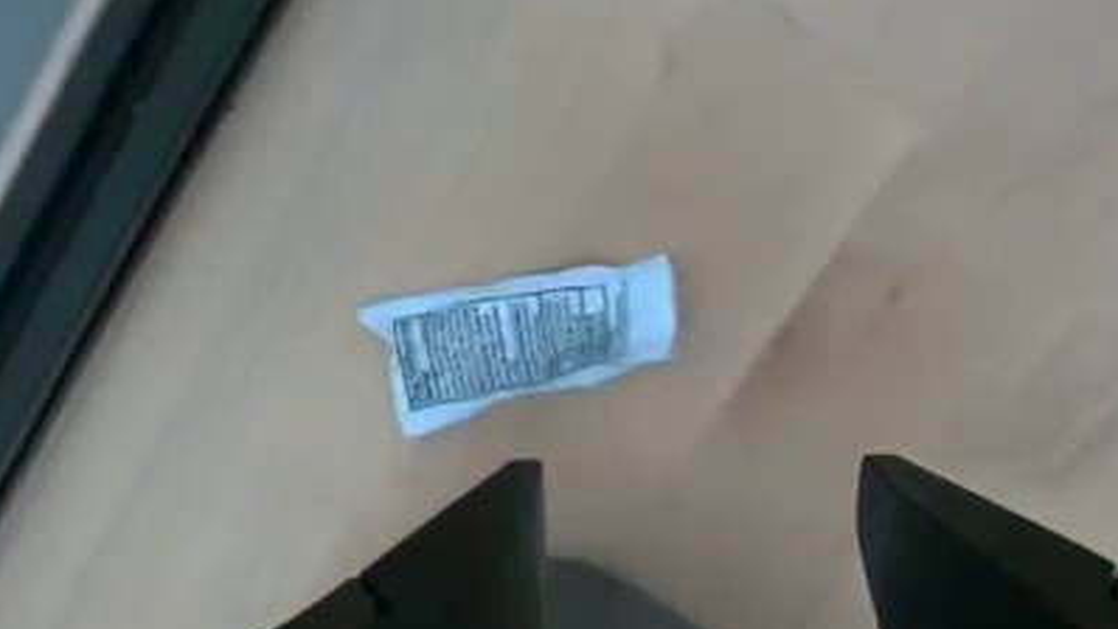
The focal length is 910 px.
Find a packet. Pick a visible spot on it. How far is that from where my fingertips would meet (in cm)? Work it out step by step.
Where the fingertips would meet: at (696, 488), depth ≈ 11.0 cm
Packet: at (523, 341), depth ≈ 17.7 cm
Ahead = object depth − fingertip depth = 17.7 − 11.0 = 6.7 cm
Right of the fingertips ≈ -2.7 cm
Down from the fingertips ≈ -1.7 cm
Total distance = √(ahead² + right² + down²) = √(6.7² + (-2.7)² + (-1.7)²) = 7.4 cm
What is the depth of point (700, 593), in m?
0.201
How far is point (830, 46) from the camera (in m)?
0.169
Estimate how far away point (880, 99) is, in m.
0.172
